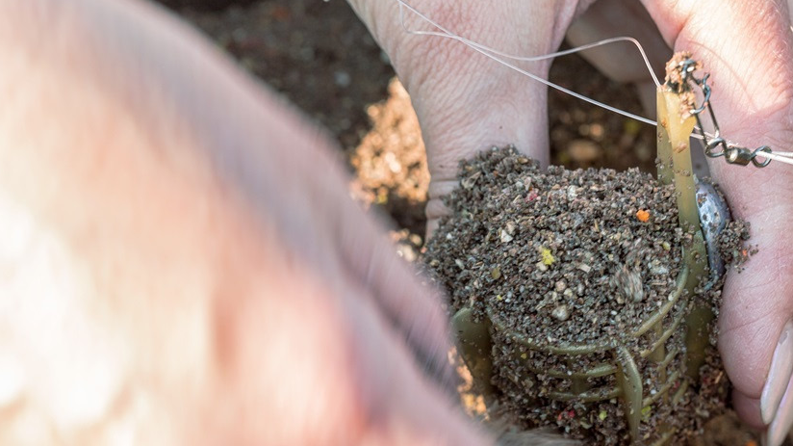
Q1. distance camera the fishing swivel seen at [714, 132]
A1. 20.9 cm

